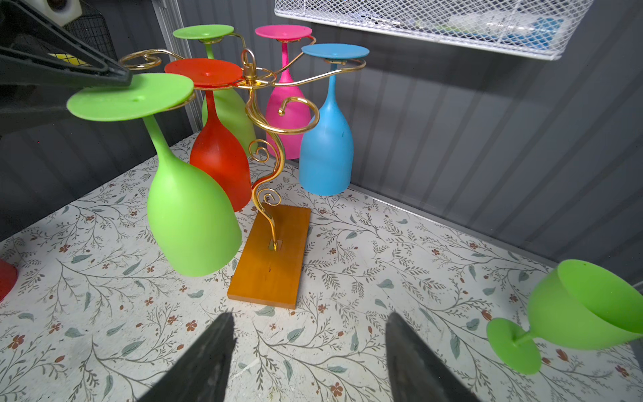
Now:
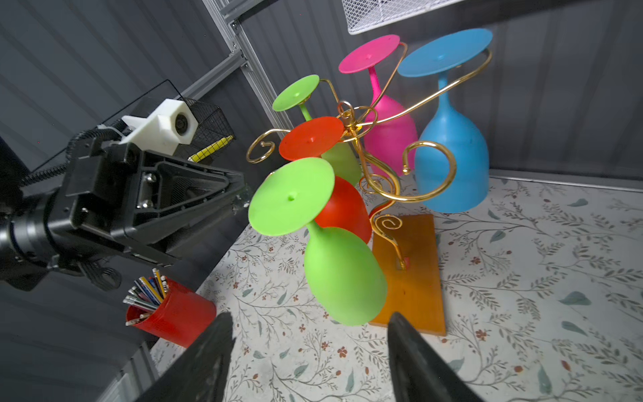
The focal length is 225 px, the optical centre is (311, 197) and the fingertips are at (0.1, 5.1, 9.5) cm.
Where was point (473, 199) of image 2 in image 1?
[336, 186]
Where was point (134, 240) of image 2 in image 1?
out of view
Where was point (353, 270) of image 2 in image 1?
[203, 212]
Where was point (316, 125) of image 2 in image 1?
[215, 64]
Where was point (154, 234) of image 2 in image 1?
out of view
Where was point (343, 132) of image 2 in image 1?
[241, 80]
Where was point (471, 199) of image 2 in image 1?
[335, 186]
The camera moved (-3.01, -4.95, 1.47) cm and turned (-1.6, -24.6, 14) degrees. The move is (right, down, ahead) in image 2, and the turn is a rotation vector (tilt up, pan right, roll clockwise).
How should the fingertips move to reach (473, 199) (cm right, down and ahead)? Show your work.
Match in image 1: (336, 186)
Lens distortion: small
Corrected for the turn = (336, 186) rotated by (1.6, 24.6, -14) degrees = (440, 158)
Shift in y = 158 − 199 = -41 px
Pixels from centre = 158 − 197 = -39 px
Depth = (focal length × move down − pixels from centre × move ahead) ÷ shift = (225 × (-4.95) − (-39) × 1.47) ÷ (-41) = (-1113.75 − (-57.33)) ÷ (-41) = -1056.42 ÷ (-41) = 25.8 cm
Right of the camera = (x − centre x) × depth ÷ focal length = (473 − 311) × 25.8 ÷ 225 = 18.6 cm
Down from the camera = (y − centre y) × depth ÷ focal length = (199 − 197) × 25.8 ÷ 225 = 0.2 cm
Offset = (right, down, depth) − fingertips = (18.6, 0.2, 25.8) − (0.1, 5.1, 9.5) = (18.5, -4.9, 16.3) cm
Between the fingers? no
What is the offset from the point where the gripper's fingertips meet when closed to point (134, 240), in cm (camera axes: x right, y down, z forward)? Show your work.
Match in image 1: out of view, so can't triangulate
Estimated depth ≈ 14.8 cm
Right of the camera ≈ -11.6 cm
Down from the camera ≈ 2.6 cm
Offset = (right, down, depth) − fingertips = (-11.6, 2.6, 14.8) − (0.1, 5.1, 9.5) = (-11.7, -2.5, 5.3) cm
Between the fingers? no
